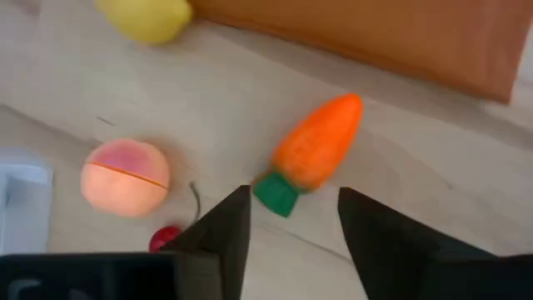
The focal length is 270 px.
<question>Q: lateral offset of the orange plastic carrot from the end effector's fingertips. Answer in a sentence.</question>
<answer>It's 2.0 cm right.</answer>
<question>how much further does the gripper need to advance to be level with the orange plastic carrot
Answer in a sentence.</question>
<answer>I'd say 6.5 cm.</answer>
